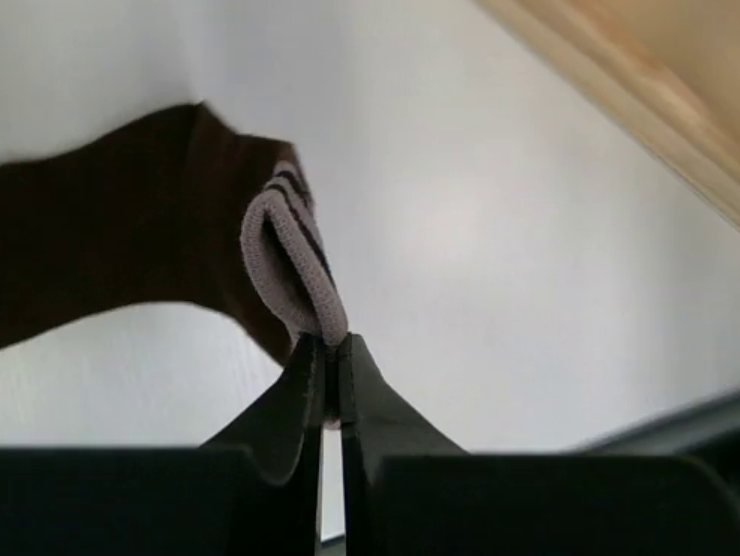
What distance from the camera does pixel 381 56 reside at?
0.31 meters

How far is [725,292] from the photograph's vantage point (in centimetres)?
45.6

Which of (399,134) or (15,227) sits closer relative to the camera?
(15,227)

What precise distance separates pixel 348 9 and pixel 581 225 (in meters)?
0.20

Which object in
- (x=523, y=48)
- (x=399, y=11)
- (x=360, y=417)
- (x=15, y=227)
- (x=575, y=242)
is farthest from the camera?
(x=575, y=242)

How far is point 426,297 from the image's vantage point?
0.35 metres

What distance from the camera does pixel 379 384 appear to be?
0.10 metres

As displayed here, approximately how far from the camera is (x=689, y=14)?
38.2 centimetres

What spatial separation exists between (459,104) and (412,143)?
37 mm

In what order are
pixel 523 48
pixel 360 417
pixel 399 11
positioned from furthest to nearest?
1. pixel 523 48
2. pixel 399 11
3. pixel 360 417

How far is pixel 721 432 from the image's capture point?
47.9cm

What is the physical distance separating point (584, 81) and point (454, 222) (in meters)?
0.12

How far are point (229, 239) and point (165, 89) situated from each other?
76mm

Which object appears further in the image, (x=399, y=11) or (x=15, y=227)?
(x=399, y=11)

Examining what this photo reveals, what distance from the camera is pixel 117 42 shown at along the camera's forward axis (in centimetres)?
25.4

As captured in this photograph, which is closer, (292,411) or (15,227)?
(292,411)

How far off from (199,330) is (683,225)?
0.34 meters

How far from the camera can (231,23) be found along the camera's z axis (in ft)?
0.90

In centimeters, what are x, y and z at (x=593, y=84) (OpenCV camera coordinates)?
(13.3, -11.5, 34.9)

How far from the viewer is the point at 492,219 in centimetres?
35.5

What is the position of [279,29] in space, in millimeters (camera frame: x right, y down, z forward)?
(-45, -122, 282)

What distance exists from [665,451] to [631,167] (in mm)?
220

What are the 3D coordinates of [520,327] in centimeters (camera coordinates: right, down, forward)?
(9.6, 3.2, 37.9)
